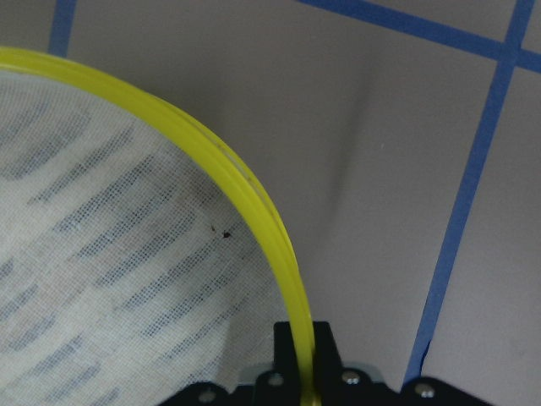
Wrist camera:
distance camera to the point at <181, 249>: 16.5 cm
the point at <440, 307> depth from viewpoint: 24.8 cm
the point at <210, 341> distance from lens: 16.9 cm
deeper object, the point at <25, 118> vs the point at <520, 192>: the point at <520, 192>
